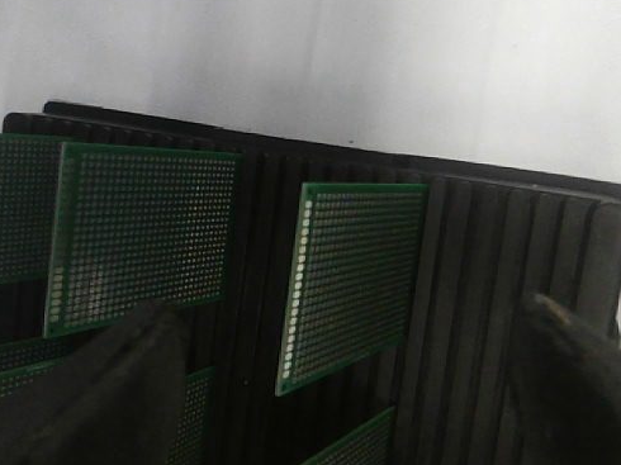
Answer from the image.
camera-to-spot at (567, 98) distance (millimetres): 246
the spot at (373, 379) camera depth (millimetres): 240
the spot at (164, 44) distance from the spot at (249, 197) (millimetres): 99
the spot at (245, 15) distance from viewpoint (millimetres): 284
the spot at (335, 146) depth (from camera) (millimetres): 264
